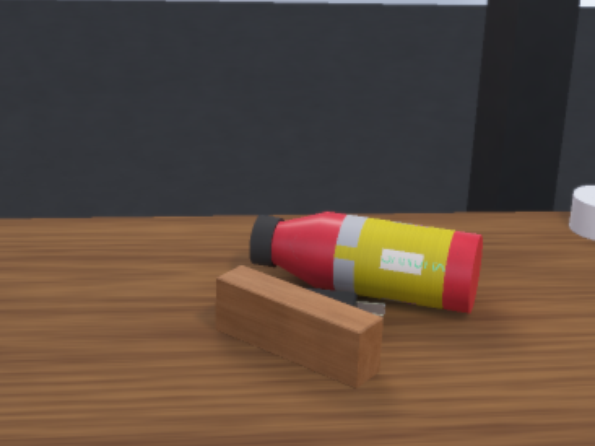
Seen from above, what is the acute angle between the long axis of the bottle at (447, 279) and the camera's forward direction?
74 deg.
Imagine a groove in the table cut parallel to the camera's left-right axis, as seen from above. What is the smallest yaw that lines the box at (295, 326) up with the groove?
37 deg.
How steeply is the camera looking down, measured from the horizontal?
23 deg.
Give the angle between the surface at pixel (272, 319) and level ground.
90 deg.
